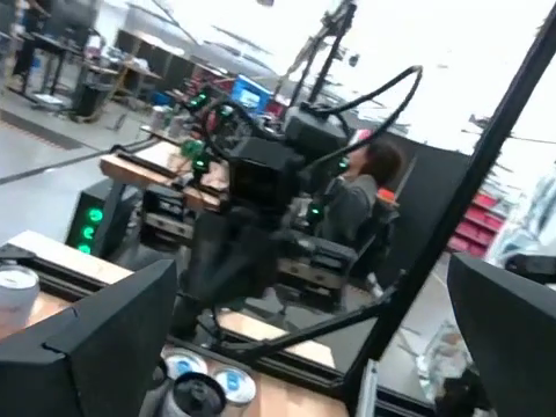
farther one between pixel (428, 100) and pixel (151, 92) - Pixel (151, 92)
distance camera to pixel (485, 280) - 0.09 metres
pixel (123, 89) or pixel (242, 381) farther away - Pixel (123, 89)
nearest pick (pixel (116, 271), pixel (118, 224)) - Pixel (116, 271)
